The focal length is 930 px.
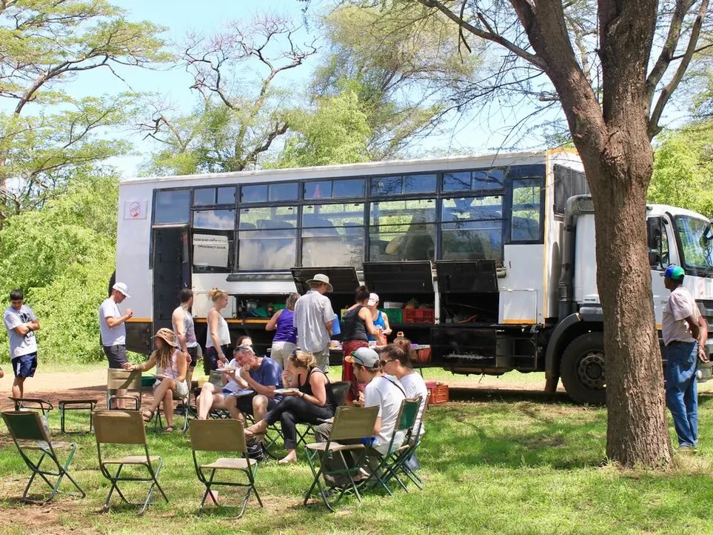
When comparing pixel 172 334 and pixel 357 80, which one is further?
pixel 357 80

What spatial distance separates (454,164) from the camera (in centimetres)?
1286

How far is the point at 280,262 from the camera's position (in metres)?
14.0

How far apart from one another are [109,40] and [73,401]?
20.9 meters

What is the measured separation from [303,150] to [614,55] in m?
21.0

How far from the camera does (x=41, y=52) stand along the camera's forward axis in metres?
28.2

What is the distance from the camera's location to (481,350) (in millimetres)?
12563

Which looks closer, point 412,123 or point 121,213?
point 121,213

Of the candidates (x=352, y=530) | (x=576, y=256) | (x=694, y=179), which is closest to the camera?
(x=352, y=530)

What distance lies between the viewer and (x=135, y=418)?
21.2ft

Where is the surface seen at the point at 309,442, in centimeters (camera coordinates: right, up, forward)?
(-47, -173, 919)

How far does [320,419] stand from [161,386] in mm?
2369

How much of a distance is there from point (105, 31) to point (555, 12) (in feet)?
75.5

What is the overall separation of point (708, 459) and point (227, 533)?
4197 mm

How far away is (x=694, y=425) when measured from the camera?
327 inches

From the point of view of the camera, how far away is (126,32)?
28.6m

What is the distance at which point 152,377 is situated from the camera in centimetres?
1047

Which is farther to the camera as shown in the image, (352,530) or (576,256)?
(576,256)

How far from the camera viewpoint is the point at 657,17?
328 inches

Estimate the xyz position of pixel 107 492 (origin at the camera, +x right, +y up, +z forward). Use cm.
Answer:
(-192, -174, 719)

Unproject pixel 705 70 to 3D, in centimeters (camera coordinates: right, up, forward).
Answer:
(542, 306, 1455)

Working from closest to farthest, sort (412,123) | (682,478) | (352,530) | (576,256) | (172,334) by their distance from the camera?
(352,530) → (682,478) → (172,334) → (576,256) → (412,123)

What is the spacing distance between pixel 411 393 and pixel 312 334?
3141 millimetres
